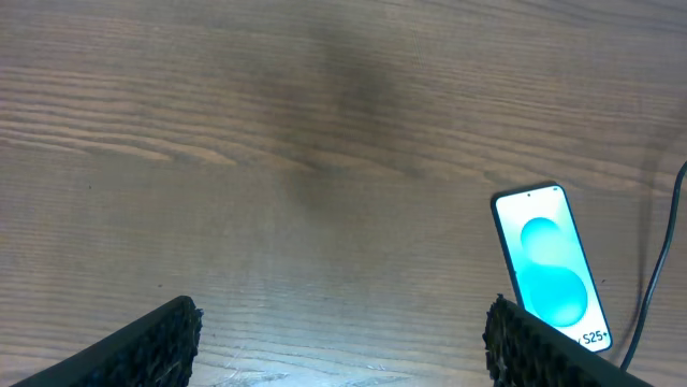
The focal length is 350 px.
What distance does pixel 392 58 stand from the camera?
0.36 m

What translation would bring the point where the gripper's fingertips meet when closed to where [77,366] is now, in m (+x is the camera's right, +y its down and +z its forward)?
(-0.045, -0.004, -0.036)

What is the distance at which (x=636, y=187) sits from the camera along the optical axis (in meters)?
0.36

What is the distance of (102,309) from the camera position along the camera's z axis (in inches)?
11.59

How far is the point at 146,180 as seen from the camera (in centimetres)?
31.8

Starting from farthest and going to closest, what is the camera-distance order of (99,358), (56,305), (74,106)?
1. (74,106)
2. (56,305)
3. (99,358)

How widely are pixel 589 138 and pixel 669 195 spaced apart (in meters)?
0.10

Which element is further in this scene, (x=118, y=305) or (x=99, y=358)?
(x=118, y=305)

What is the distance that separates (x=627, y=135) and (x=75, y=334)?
561 millimetres

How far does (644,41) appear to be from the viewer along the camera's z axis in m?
0.39

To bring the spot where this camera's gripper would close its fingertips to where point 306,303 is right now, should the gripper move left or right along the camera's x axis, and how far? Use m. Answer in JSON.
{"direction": "left", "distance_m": 0.034}

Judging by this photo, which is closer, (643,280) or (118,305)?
(118,305)

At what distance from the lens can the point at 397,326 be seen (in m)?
0.31

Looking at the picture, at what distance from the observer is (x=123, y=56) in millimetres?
340

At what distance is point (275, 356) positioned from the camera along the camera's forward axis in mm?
298

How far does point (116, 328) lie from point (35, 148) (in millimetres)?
181

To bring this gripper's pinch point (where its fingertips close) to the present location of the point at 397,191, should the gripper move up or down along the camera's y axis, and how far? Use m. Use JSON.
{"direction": "up", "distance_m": 0.036}

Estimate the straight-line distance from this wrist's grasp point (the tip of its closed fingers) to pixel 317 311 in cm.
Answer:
22.5

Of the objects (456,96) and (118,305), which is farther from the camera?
(456,96)

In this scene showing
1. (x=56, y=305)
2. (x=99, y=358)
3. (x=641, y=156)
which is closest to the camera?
(x=99, y=358)

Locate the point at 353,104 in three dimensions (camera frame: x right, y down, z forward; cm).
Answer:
(0.8, -8.9, 34.9)

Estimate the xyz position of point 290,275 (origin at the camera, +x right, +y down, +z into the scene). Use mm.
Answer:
(-50, 73, 312)

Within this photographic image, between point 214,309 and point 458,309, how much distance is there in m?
0.22

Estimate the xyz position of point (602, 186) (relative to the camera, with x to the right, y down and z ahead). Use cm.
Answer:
(26.3, -0.8, 35.3)

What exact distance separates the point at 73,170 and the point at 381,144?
286 millimetres

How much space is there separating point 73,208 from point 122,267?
0.233ft

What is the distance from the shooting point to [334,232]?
1.059 feet
